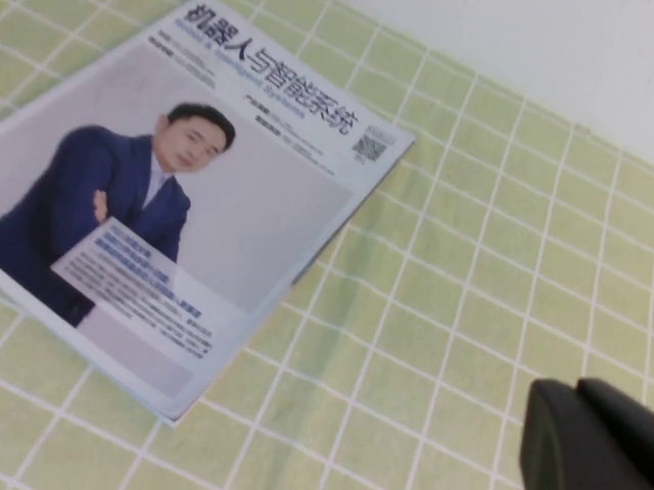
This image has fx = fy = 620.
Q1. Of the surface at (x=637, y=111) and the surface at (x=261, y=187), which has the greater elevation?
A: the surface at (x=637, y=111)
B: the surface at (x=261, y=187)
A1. A

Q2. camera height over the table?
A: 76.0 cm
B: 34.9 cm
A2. B

